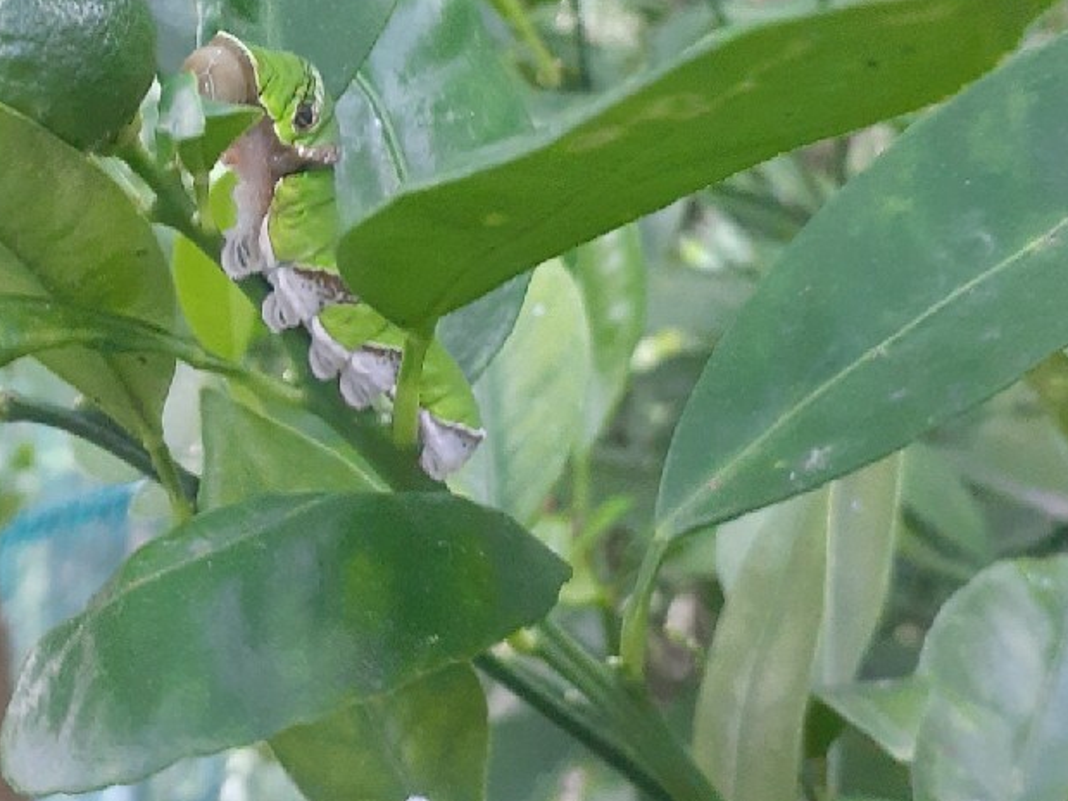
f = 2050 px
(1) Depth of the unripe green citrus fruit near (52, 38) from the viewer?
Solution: about 203 mm
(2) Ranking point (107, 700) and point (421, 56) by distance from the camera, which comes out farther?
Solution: point (421, 56)
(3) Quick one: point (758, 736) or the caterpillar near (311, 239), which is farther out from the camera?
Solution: point (758, 736)
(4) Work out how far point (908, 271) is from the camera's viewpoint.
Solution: about 222 mm
